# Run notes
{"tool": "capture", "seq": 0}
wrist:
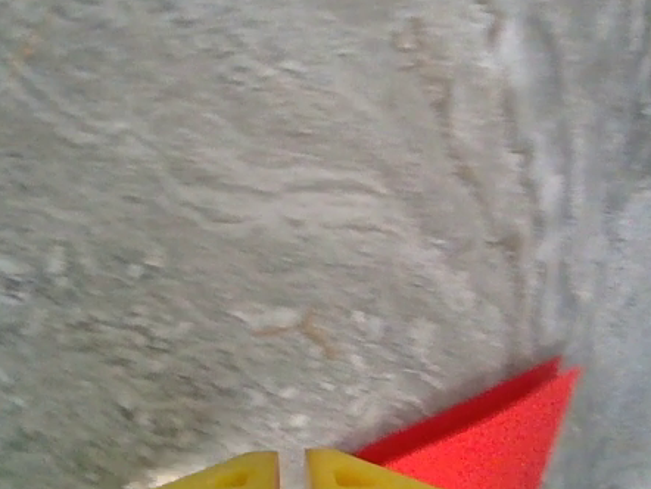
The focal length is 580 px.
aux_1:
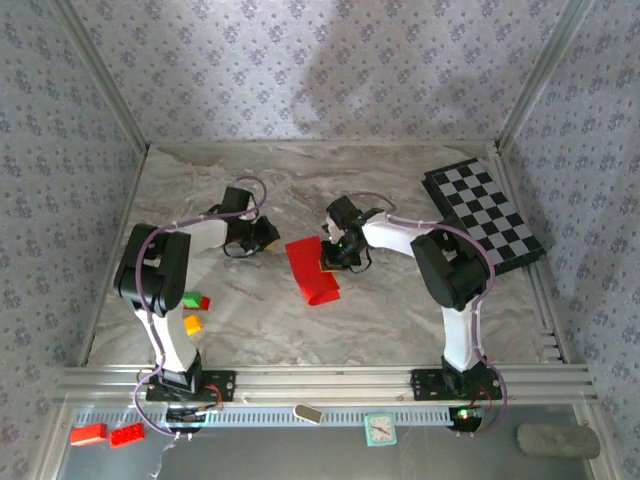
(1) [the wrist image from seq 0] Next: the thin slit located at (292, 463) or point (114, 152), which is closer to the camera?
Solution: Point (114, 152)
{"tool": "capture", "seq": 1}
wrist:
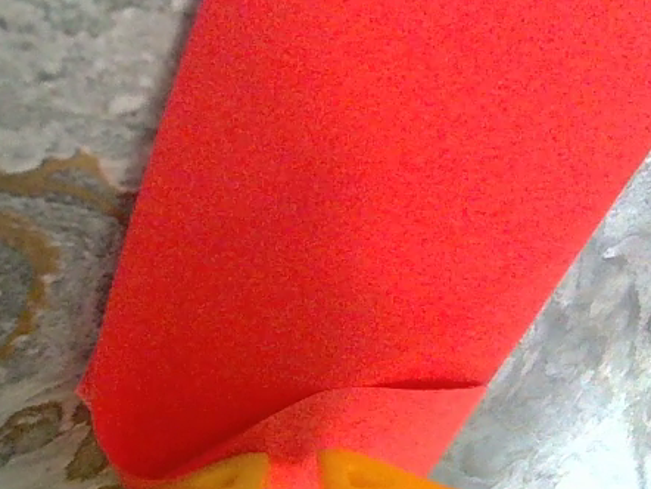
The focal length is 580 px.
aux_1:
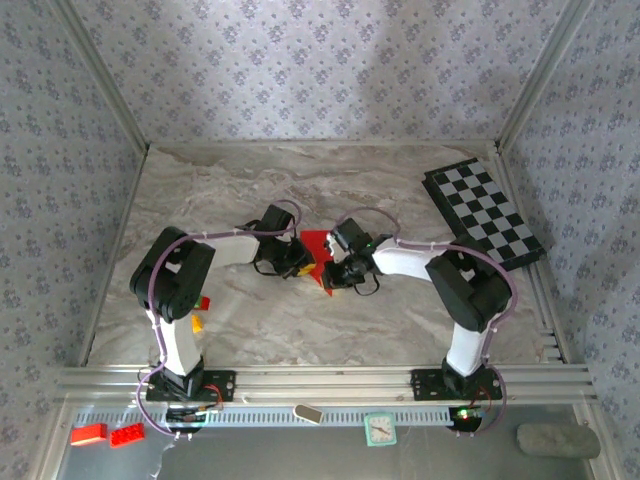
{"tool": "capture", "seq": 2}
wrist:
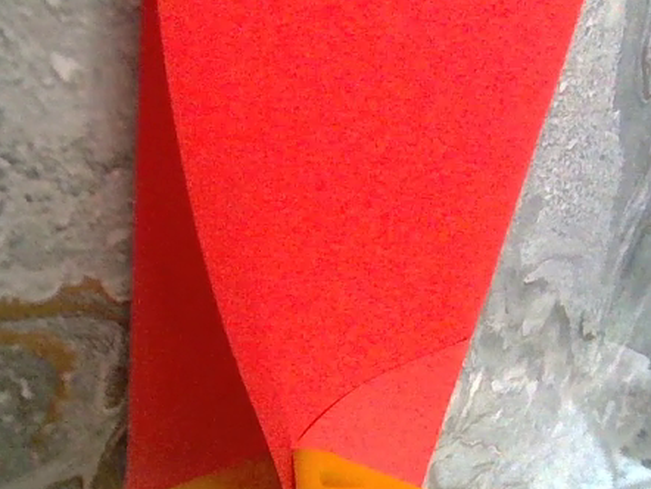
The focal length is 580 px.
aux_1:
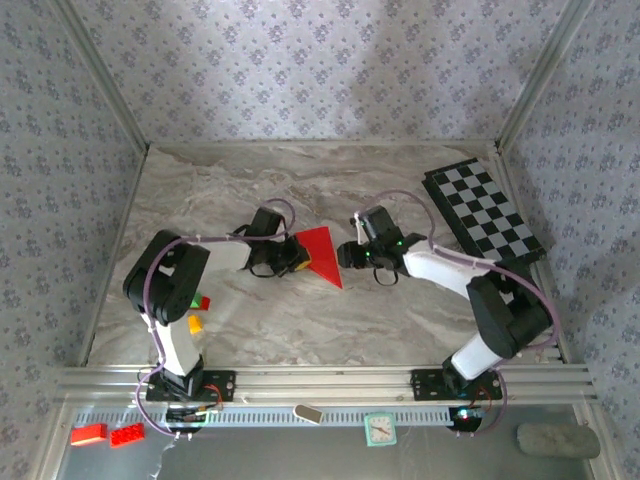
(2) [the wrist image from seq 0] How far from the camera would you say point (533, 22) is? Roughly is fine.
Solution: Approximately 126mm
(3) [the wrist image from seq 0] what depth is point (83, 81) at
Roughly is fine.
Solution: Approximately 69mm
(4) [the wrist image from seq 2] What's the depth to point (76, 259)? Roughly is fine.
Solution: Approximately 61mm
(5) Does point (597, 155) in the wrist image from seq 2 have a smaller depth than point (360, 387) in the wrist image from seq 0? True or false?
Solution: False
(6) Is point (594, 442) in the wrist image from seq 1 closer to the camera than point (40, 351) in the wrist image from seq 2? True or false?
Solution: False
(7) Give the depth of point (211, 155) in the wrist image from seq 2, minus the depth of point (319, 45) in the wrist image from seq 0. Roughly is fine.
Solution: -21mm
